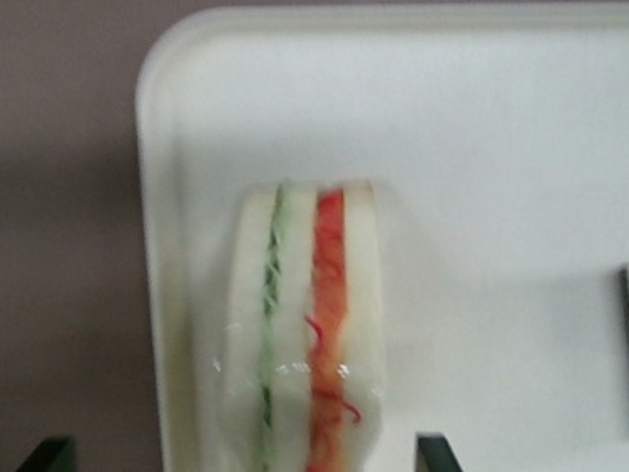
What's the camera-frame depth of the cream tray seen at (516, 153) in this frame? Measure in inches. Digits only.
9.7
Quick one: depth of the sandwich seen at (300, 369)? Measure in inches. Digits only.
7.8
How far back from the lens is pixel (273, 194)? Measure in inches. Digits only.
9.7
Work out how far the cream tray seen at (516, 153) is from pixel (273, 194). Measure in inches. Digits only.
3.7
